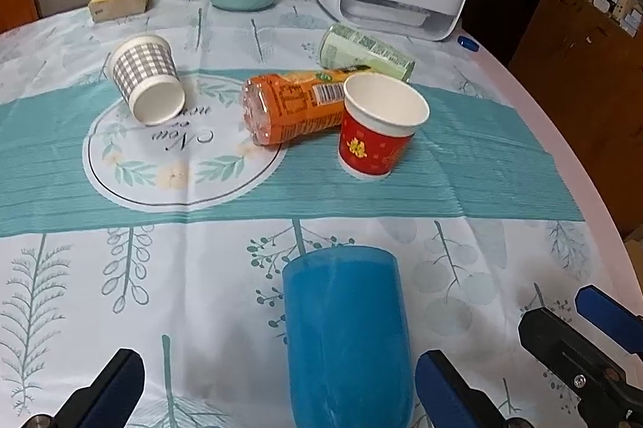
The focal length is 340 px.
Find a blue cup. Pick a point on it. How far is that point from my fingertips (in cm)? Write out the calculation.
Where the fingertips would meet: pixel (274, 348), depth ≈ 13.1 cm
Blue cup: pixel (345, 343), depth ≈ 16.3 cm
Forward = object depth - fingertip depth = 16.3 - 13.1 = 3.2 cm
Right of the fingertips ≈ 3.5 cm
Down from the fingertips ≈ 0.7 cm
Straight-line distance = √(forward² + right² + down²) = √(3.2² + 3.5² + 0.7²) = 4.8 cm
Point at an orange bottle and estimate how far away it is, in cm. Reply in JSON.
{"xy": [295, 103], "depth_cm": 25.2}
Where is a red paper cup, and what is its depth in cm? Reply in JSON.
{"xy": [375, 127], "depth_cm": 22.8}
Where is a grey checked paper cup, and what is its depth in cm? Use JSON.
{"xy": [147, 77], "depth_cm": 25.7}
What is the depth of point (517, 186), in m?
0.317
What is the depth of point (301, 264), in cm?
18.8
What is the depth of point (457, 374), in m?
0.088
